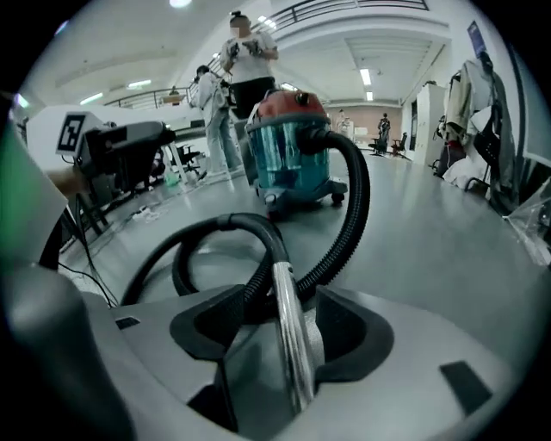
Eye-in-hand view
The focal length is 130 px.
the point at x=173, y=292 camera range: 0.259 meters
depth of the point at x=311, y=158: 0.385 meters
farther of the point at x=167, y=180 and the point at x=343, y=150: The point at x=167, y=180
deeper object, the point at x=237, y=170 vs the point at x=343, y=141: The point at x=237, y=170
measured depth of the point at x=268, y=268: 0.226 meters
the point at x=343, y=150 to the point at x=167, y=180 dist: 2.697 meters
